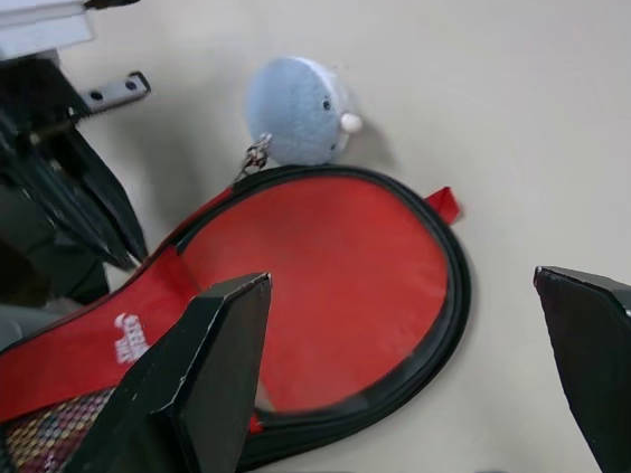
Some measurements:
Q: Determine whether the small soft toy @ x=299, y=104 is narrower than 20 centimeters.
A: Yes.
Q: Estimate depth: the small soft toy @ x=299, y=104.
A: 289 millimeters.
